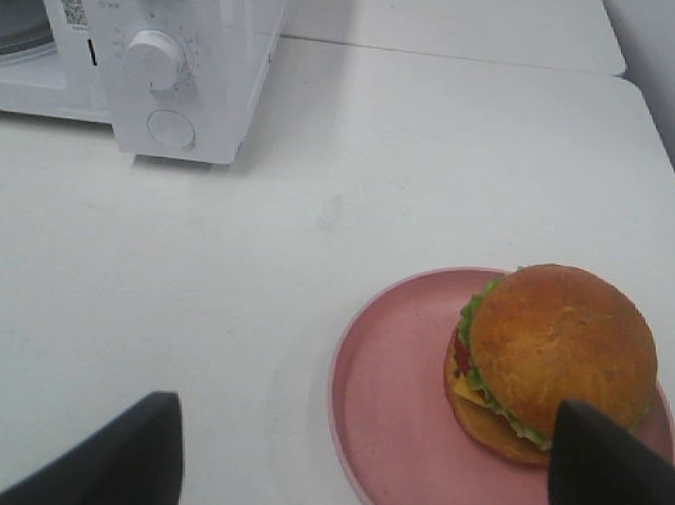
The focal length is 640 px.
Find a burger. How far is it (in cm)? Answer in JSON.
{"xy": [549, 333], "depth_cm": 32.5}
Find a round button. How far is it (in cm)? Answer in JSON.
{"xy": [170, 127], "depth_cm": 49.4}
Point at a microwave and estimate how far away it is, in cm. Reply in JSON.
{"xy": [166, 66], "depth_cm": 43.9}
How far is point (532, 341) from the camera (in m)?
0.325
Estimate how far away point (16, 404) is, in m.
0.380
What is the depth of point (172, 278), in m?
0.452
